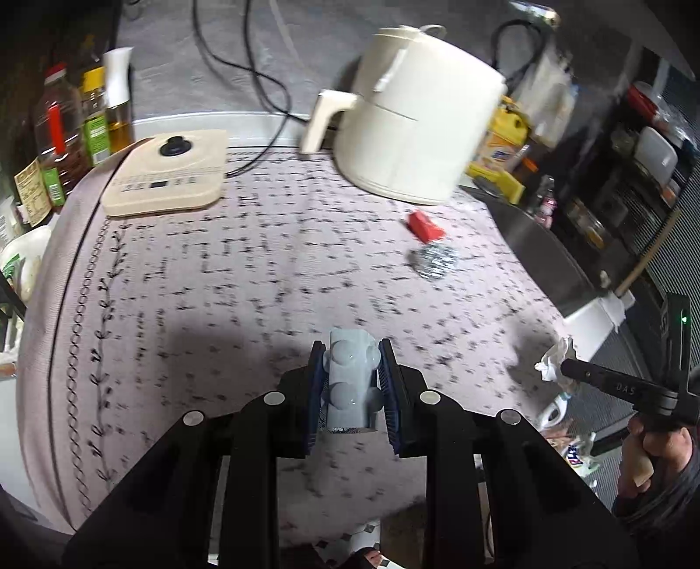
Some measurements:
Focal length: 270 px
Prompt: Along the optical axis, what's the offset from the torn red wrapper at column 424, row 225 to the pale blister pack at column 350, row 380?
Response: About -23.9 cm.

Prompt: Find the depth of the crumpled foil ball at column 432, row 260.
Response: About 28.4 cm.

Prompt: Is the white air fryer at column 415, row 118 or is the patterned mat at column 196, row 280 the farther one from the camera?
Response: The white air fryer.

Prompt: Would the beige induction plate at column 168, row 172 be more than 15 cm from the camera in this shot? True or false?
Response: True.

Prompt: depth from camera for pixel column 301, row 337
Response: About 21.4 cm.

